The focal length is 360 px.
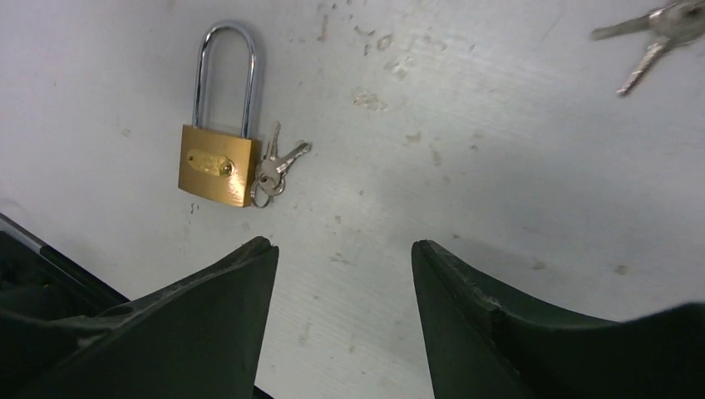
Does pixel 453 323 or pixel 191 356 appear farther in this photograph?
pixel 453 323

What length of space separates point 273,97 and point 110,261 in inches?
8.44

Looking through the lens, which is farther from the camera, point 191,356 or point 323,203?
point 323,203

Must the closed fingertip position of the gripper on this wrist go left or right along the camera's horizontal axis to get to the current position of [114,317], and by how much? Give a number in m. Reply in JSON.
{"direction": "left", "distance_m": 0.041}

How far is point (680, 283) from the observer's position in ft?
0.560

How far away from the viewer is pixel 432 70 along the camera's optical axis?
0.638 ft

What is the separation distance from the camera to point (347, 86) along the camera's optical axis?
212 mm

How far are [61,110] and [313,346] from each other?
0.286 metres

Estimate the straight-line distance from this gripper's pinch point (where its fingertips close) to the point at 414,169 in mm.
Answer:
78

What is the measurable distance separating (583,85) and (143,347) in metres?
0.201

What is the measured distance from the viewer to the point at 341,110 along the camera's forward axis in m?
0.216

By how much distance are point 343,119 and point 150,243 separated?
19.4 cm

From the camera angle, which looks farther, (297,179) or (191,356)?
(297,179)

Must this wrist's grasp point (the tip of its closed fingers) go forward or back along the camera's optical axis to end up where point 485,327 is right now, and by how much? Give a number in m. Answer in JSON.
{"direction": "back", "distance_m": 0.079}

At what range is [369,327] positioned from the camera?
0.232 m

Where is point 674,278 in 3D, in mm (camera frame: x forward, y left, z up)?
(171, -156, -38)

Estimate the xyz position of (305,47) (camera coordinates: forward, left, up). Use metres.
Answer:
(0.217, 0.027, 0.091)

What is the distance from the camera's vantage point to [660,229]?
170mm

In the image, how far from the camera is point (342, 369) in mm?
244

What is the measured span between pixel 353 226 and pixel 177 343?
6.53 inches

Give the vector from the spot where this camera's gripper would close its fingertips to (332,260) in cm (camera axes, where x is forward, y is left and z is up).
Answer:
(8.4, 0.8, -2.2)

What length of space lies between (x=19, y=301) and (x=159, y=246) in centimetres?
13.1

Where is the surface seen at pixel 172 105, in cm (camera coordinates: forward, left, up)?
(26.0, 12.9, 6.7)

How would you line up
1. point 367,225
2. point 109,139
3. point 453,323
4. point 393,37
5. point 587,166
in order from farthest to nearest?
point 109,139
point 367,225
point 393,37
point 587,166
point 453,323

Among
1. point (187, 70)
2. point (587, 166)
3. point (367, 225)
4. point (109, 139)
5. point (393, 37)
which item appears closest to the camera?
point (587, 166)

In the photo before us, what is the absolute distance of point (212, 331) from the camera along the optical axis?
7.8 centimetres

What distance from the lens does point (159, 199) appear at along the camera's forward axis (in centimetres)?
27.9
